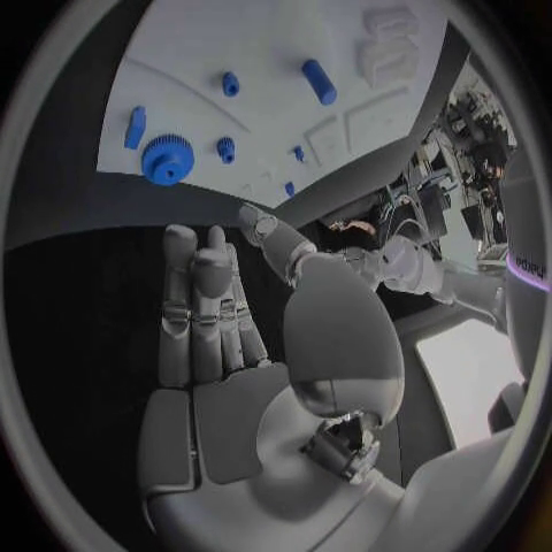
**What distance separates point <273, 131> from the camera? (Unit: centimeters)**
The depth is 16.9 cm.

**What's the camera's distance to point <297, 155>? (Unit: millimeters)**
That's 216 mm.

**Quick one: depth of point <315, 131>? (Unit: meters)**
It's 0.182 m away.

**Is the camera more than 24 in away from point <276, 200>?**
no

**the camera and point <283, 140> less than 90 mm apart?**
no

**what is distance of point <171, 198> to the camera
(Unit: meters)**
It's roughly 0.215 m from the lens.

